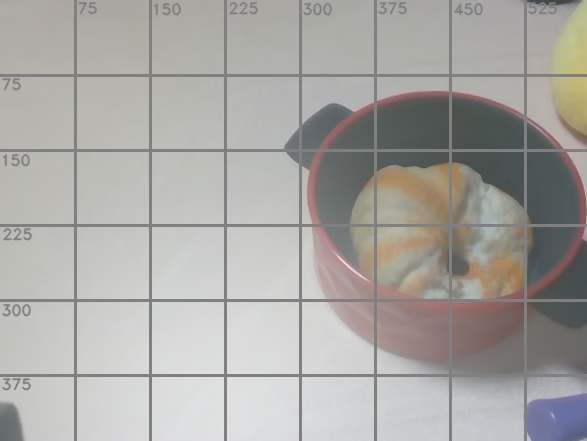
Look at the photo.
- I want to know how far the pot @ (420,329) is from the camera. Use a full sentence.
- The camera is separated from the pot @ (420,329) by 308 millimeters.
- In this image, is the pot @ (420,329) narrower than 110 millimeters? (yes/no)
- No
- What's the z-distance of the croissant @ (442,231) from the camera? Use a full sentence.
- Relative to the camera, the croissant @ (442,231) sits at a depth of 354 millimeters.
